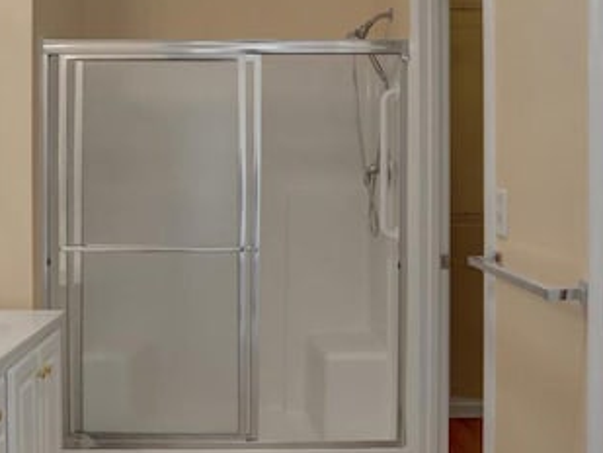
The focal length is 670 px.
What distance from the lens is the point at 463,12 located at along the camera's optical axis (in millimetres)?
3745

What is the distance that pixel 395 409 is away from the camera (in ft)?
10.0

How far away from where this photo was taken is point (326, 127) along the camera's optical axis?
3040mm

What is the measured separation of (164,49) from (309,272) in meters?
1.20

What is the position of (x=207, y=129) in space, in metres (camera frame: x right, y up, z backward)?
(-0.42, 0.44, -2.96)

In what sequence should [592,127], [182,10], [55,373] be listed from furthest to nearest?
[182,10]
[55,373]
[592,127]

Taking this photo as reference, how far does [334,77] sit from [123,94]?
95 centimetres

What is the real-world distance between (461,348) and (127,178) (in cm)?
213

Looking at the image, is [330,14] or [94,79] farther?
[330,14]

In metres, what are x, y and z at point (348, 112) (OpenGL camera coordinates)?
(0.21, 0.53, -3.04)

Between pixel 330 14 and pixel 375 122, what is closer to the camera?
pixel 375 122

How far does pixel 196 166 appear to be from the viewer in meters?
2.97

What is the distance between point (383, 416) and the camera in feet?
10.1

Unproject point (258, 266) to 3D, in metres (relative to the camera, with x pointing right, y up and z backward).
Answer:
(-0.20, -0.18, -3.03)

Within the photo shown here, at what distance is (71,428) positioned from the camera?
2962 millimetres

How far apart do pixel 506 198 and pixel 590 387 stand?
62cm

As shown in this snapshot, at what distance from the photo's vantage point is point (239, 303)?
304 centimetres

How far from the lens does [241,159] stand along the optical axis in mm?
2976

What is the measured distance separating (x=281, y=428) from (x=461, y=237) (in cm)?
151

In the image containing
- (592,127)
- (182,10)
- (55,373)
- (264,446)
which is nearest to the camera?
(592,127)

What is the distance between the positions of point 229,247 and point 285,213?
300mm

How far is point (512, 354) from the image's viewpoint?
5.88 ft

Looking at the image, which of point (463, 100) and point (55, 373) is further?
point (463, 100)
